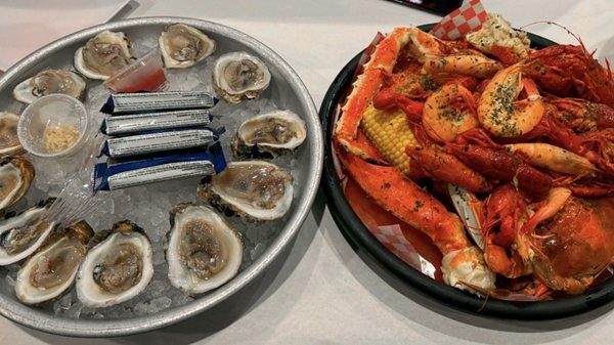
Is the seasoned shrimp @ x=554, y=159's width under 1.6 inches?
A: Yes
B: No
A
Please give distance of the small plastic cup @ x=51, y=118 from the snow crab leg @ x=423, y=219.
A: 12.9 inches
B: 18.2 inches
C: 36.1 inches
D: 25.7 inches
A
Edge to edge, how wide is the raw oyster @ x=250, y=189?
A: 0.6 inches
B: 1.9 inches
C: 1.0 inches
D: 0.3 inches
B
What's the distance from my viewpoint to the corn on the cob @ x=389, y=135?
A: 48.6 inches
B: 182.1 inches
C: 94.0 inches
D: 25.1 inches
D
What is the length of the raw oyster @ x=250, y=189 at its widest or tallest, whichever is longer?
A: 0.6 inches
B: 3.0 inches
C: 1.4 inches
B
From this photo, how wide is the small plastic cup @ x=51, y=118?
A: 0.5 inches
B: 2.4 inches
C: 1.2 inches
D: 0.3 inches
B
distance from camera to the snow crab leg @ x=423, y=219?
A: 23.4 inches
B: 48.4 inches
A
